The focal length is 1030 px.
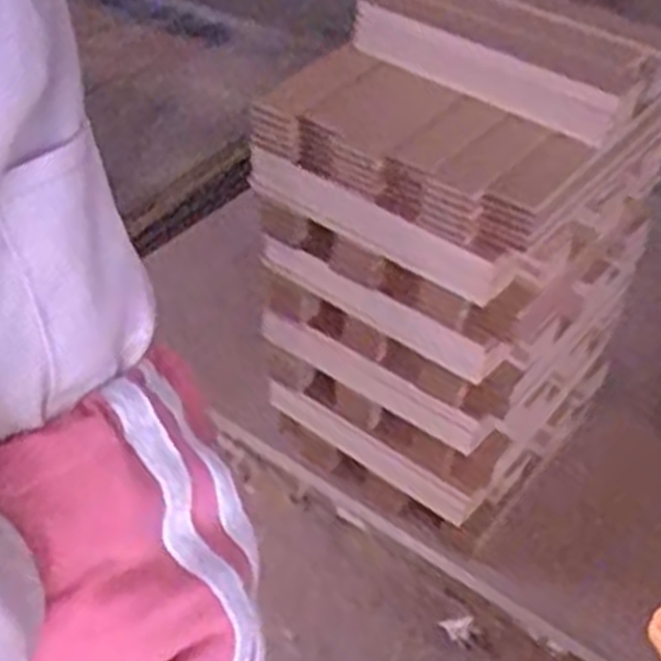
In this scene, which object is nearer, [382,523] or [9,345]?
[9,345]

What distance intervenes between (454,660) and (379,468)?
16.5 centimetres

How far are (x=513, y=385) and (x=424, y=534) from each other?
13.9 cm

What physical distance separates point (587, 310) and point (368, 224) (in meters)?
0.152

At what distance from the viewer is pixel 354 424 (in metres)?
0.648

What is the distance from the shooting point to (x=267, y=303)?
0.639 m

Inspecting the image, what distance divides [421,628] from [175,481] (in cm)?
50.6

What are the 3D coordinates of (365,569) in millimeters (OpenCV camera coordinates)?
(25, 169, 730)

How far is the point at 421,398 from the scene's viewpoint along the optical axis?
598 mm

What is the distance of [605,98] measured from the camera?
19.63 inches

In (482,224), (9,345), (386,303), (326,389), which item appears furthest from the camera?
(326,389)

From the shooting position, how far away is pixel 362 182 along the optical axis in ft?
1.699

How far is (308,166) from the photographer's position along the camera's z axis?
538mm

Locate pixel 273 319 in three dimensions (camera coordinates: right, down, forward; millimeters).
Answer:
(-36, -7, 645)

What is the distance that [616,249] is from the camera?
0.600m

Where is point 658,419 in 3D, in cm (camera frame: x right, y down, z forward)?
(22.9, 6.3, 72.8)

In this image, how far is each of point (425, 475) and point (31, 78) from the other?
18.06 inches

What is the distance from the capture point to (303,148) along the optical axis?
21.13 inches

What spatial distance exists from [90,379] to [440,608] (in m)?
0.501

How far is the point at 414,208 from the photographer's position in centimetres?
50.9

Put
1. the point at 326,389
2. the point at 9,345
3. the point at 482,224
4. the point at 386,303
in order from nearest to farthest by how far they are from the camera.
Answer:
the point at 9,345, the point at 482,224, the point at 386,303, the point at 326,389

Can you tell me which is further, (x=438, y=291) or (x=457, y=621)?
(x=457, y=621)

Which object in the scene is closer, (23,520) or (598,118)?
(23,520)
